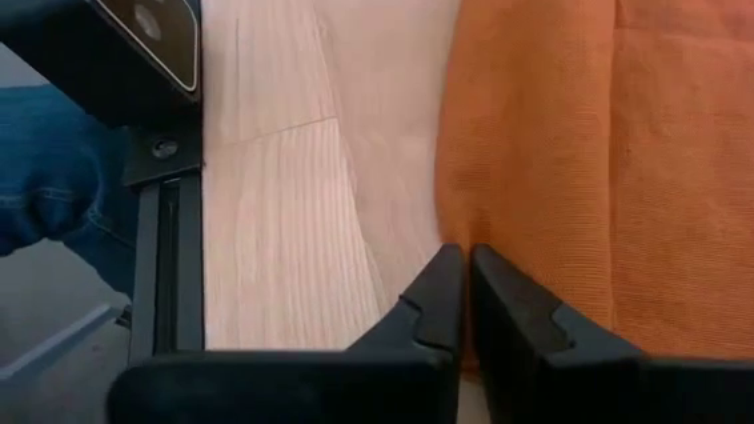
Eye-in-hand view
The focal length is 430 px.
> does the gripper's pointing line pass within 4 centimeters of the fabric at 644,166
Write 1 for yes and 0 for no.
0
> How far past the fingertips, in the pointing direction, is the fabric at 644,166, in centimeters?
The fabric at 644,166: 2.0 centimeters.
